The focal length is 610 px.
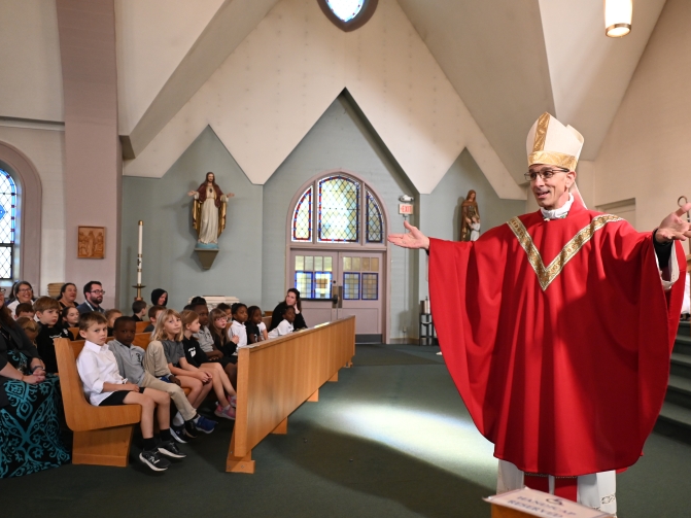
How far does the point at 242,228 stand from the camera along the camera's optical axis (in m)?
11.4

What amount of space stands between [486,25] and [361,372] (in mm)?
6298

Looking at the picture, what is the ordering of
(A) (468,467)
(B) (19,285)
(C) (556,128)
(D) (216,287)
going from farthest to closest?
(D) (216,287) → (B) (19,285) → (A) (468,467) → (C) (556,128)

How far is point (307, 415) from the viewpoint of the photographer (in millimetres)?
5448

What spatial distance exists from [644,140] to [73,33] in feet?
29.0

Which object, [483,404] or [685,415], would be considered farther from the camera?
[685,415]

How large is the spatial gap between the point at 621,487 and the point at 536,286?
1859mm

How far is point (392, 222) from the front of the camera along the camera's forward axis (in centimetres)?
1251

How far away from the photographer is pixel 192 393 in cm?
468

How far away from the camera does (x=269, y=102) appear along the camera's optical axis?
38.1ft

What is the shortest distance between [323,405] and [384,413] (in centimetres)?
68

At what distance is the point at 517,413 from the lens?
2.38 metres

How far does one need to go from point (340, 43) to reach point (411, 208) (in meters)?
3.51

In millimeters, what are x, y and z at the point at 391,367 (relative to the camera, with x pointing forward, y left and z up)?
(8808, -672, -1563)

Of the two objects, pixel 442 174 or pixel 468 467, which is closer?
pixel 468 467

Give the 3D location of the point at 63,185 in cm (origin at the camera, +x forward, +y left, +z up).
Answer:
(991, 447, 115)

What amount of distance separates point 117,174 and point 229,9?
2.99 m

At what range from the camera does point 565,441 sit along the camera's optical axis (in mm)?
2226

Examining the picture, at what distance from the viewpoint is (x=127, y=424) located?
379 cm

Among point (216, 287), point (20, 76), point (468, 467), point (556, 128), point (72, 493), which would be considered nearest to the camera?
point (556, 128)

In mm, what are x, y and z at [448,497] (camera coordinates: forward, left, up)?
(3318, -566, -1312)

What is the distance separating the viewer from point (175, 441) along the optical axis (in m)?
4.32
